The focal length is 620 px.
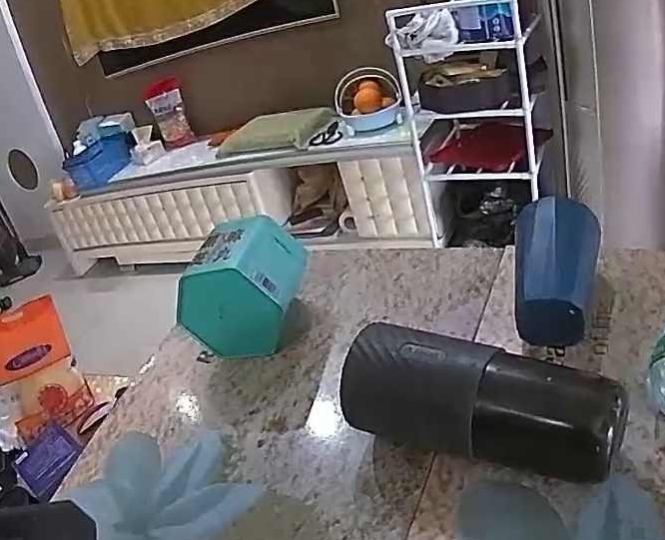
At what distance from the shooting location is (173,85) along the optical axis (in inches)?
90.58

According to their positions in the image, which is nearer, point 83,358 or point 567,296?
point 567,296

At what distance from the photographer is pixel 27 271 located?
10.148ft

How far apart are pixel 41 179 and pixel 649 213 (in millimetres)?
2796

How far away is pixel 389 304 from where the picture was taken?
0.566 m

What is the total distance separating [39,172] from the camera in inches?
114.61

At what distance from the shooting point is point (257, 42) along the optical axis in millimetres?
2084

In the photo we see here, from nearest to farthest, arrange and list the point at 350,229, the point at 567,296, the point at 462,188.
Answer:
the point at 567,296 → the point at 462,188 → the point at 350,229

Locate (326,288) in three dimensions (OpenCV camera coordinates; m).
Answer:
(-0.007, 0.019, 0.618)

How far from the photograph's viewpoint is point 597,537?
312 millimetres

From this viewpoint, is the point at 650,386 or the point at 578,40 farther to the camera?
the point at 578,40

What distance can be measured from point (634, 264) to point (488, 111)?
107.2 centimetres

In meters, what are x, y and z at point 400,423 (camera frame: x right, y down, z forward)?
(0.042, 0.096, 0.375)

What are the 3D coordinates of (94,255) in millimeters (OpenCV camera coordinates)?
(-1085, -100, 2649)

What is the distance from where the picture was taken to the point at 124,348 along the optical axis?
6.983 feet

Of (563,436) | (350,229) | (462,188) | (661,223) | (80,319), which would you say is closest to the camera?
(563,436)

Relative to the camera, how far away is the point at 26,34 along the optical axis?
2.457 meters

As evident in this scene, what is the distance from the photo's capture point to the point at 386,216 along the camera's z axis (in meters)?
1.947

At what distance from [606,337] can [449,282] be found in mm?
164

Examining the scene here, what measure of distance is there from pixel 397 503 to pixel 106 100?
2.545 m

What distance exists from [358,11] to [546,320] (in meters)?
1.698

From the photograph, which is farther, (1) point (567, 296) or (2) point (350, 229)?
(2) point (350, 229)

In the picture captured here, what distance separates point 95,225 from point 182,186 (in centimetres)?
58.8
